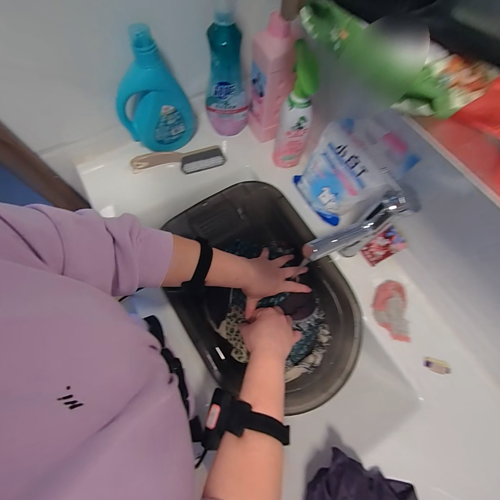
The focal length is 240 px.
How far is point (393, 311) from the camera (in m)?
0.447
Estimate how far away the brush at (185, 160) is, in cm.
58.0
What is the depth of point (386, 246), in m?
0.487
